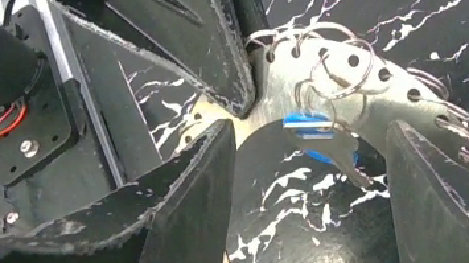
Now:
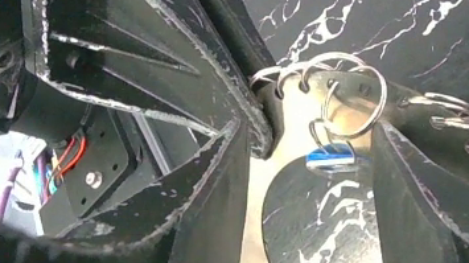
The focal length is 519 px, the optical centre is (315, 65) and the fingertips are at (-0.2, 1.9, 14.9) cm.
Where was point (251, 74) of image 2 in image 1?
[247, 35]
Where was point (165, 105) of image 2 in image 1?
[159, 48]
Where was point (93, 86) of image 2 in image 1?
[94, 16]
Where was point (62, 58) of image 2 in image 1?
out of view
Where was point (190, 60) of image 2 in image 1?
[197, 8]
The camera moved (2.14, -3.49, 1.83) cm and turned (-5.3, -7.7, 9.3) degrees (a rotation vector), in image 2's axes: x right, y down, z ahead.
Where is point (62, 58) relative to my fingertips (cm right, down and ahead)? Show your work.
Same point in image 1: out of view, so can't triangulate
Depth by eye ~ 17.2 cm
Right of the camera = (x - centre x) * depth / focal length = (62 - 315) * 17.2 / 519 = -8.4 cm
Down from the camera = (y - centre y) * depth / focal length = (58 - 65) * 17.2 / 519 = -0.2 cm
From the fingertips = (right, down, depth) - fingertips = (-8.4, -0.2, 17.2) - (-0.2, 1.9, 14.9) = (-8.2, -2.1, 2.3) cm
Between the fingers? no
